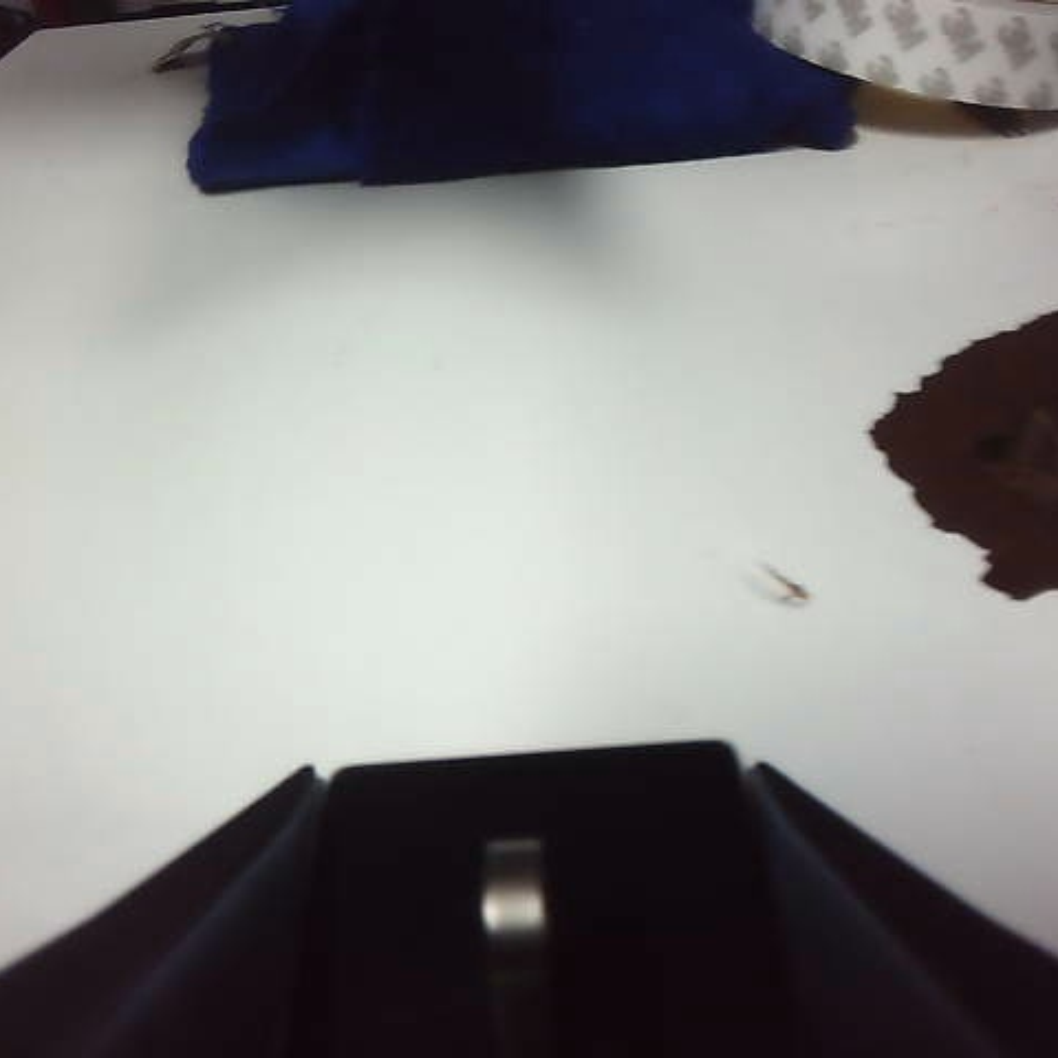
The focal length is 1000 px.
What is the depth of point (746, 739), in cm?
15.5
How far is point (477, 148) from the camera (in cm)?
30.7
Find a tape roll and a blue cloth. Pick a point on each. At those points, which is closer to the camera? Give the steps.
Tape roll: pixel (997, 54), depth ≈ 29.0 cm
Blue cloth: pixel (351, 89), depth ≈ 33.3 cm
Comparison: 29.0 < 33.3
Closer: tape roll
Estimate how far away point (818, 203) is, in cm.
28.5
